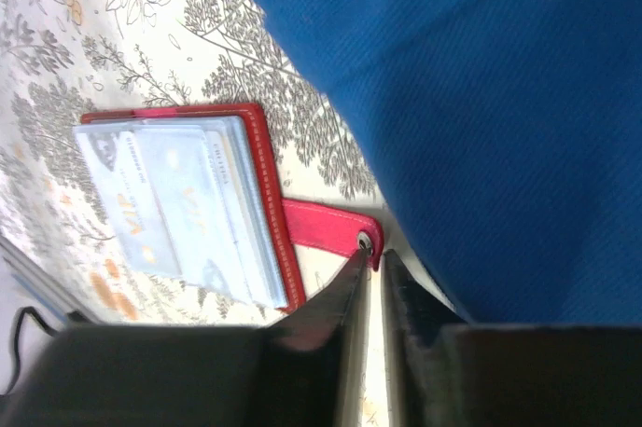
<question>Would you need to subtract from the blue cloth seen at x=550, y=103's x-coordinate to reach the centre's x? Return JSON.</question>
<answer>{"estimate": "yes"}</answer>
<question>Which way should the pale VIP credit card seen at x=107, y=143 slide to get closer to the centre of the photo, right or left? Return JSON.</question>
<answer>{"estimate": "right"}</answer>
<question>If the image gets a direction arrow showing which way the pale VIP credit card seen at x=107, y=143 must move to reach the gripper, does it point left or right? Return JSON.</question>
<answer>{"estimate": "right"}</answer>
